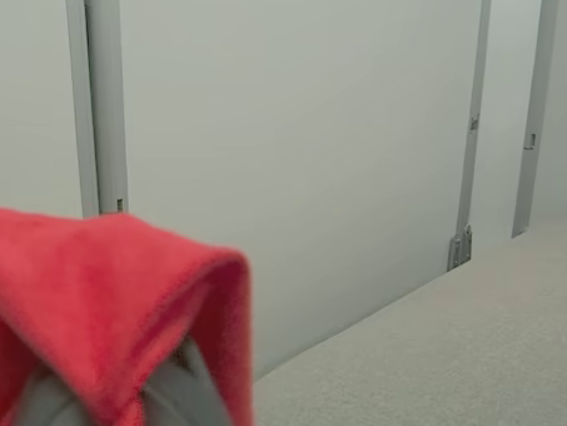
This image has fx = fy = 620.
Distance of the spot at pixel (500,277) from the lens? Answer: I'd say 92.4 centimeters.
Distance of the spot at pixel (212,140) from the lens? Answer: I'd say 88.0 centimeters.
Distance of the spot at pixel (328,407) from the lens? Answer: I'd say 60.1 centimeters.
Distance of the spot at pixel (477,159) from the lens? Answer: I'd say 157.5 centimeters.
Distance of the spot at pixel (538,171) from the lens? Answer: I'd say 147.4 centimeters.
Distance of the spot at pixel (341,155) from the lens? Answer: I'd say 116.6 centimeters.
